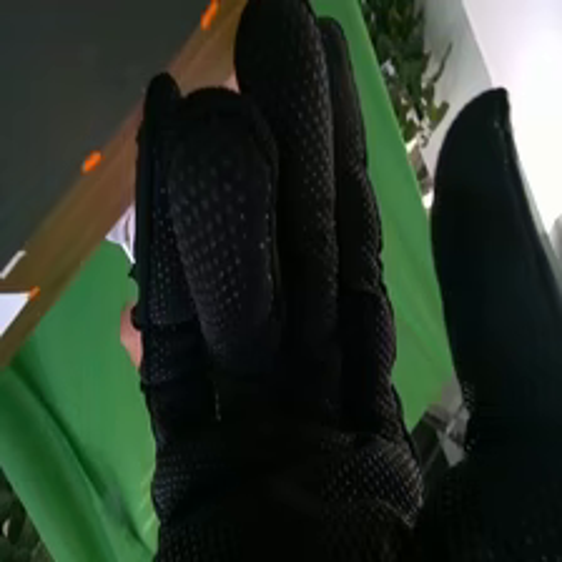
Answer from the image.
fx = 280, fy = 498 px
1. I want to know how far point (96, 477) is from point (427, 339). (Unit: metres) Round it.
Approx. 1.5 m.
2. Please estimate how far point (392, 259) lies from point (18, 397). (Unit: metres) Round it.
Approx. 1.6 m.
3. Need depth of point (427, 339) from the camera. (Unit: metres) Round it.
Approx. 1.3 m.
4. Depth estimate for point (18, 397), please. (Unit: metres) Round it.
Approx. 1.1 m.
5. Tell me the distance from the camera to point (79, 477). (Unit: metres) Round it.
Approx. 1.2 m.
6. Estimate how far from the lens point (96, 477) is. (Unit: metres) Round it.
Approx. 1.2 m.
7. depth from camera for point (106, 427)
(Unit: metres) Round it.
Approx. 1.2 m.
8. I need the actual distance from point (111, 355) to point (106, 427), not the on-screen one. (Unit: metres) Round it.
Approx. 0.2 m.
